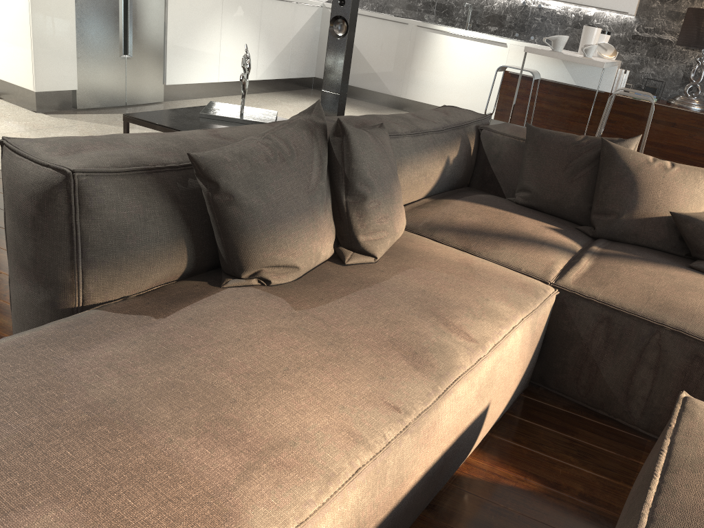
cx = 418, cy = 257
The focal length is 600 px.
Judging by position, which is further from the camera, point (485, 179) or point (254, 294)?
point (485, 179)

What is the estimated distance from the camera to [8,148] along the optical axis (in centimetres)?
129

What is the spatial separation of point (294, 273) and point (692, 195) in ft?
5.09

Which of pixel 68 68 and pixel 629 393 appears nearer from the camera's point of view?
pixel 629 393

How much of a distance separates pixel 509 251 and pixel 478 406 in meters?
0.73

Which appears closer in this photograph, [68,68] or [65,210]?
[65,210]

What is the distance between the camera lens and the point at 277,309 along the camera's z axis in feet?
4.40

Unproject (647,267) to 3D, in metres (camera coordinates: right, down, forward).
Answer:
(0.76, 0.03, 2.02)

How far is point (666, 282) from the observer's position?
6.35 feet

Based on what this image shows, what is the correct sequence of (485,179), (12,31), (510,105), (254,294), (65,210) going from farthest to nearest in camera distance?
(510,105) > (12,31) > (485,179) > (254,294) > (65,210)

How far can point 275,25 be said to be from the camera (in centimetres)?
630

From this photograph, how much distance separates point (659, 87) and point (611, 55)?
851 millimetres

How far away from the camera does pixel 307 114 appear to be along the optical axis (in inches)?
64.7

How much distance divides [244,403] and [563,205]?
1697mm

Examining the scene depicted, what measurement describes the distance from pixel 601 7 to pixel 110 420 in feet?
21.7

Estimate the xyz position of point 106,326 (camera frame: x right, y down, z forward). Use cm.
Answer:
(-62, 14, 120)

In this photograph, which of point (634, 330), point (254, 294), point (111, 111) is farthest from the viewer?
point (111, 111)

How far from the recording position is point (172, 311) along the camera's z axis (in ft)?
4.21

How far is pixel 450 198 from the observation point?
7.93 feet

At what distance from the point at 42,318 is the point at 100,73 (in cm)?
377

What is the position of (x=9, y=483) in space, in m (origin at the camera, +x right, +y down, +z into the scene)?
(-0.55, 0.30, 0.82)

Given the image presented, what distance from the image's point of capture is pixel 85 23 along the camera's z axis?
13.9ft

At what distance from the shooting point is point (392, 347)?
131 centimetres
